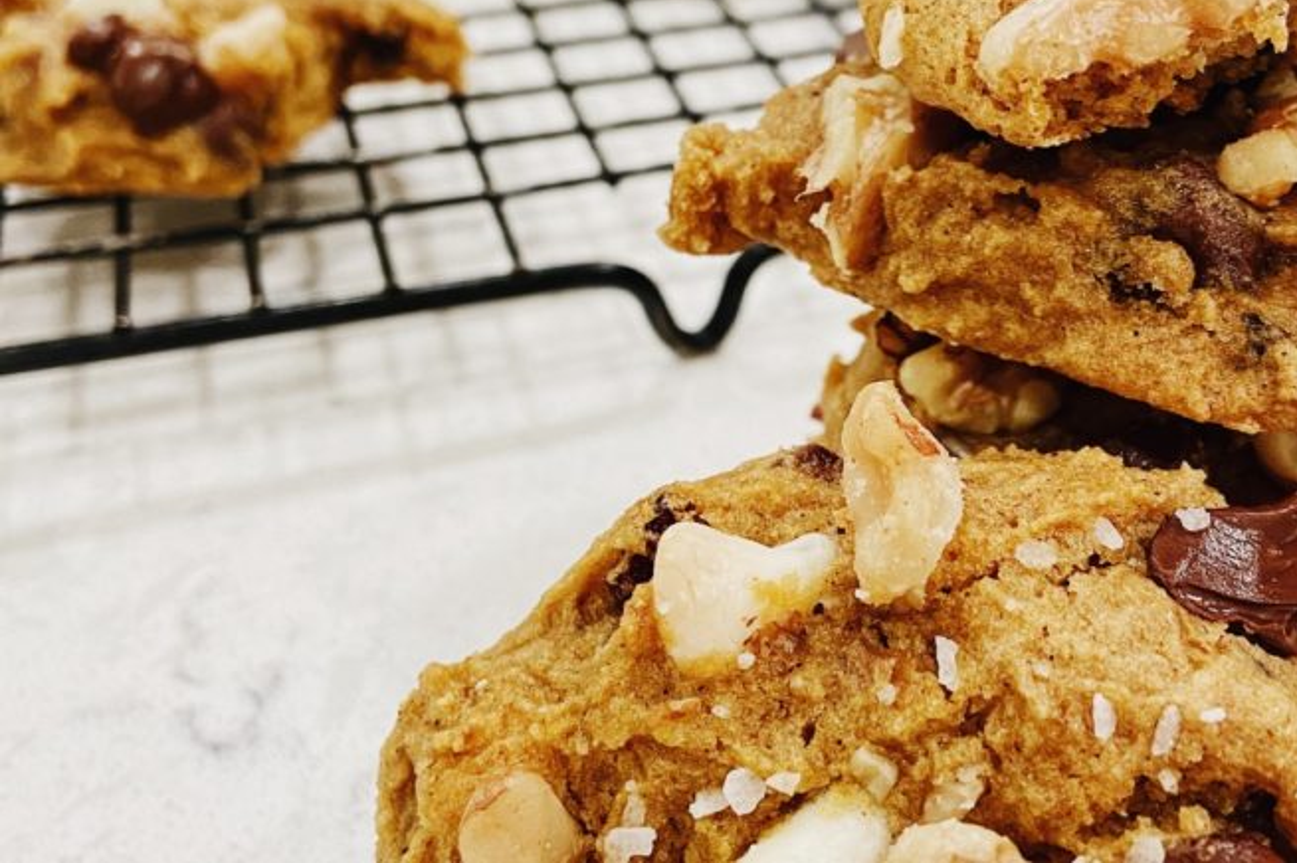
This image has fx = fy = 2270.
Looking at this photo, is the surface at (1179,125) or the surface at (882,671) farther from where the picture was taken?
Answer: the surface at (1179,125)
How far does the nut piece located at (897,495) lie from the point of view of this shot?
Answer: 16.0 centimetres
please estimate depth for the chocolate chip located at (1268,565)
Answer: 16.7 centimetres
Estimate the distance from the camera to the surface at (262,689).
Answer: 22.8 centimetres
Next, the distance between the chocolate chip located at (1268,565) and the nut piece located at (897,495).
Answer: 2.9 centimetres
